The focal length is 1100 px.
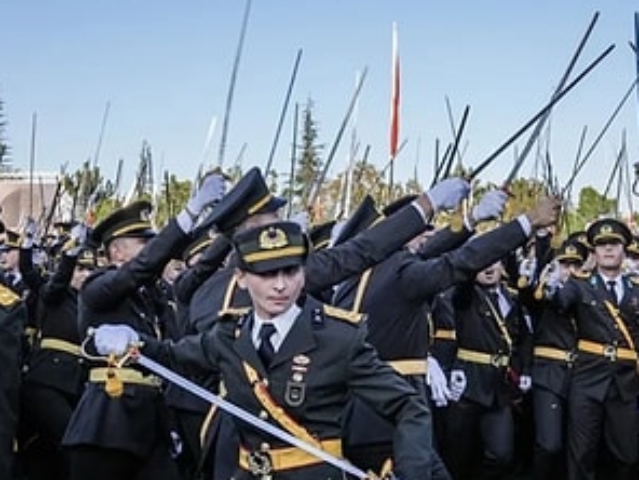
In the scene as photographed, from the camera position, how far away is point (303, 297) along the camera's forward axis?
4.51m

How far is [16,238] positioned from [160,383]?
4.61 metres

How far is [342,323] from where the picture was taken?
433cm

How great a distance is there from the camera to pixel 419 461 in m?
4.09

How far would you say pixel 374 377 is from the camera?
166 inches

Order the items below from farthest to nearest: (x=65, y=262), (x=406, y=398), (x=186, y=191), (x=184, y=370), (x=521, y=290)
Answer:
(x=186, y=191) > (x=521, y=290) > (x=65, y=262) > (x=184, y=370) > (x=406, y=398)

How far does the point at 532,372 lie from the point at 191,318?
412cm

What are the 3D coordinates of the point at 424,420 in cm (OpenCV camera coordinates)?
(40, 69, 419)

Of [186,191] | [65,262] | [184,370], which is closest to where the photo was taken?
[184,370]

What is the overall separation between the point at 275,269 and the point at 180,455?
2194mm

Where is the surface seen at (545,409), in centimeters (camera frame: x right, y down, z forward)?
(189, 142, 907)

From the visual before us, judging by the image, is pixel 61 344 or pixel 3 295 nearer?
pixel 3 295

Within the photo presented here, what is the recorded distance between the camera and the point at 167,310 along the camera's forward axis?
7.32 metres

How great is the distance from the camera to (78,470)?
5.76 metres

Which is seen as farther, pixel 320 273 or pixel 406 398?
pixel 320 273

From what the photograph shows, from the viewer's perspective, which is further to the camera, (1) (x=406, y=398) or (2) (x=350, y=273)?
(2) (x=350, y=273)

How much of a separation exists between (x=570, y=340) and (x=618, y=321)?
446mm

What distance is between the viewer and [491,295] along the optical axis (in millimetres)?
9125

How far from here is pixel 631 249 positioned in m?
10.6

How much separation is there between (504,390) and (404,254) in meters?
2.43

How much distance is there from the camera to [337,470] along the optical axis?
415 cm

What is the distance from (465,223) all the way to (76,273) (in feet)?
9.55

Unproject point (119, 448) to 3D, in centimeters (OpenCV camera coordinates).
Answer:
(-104, 109, 571)
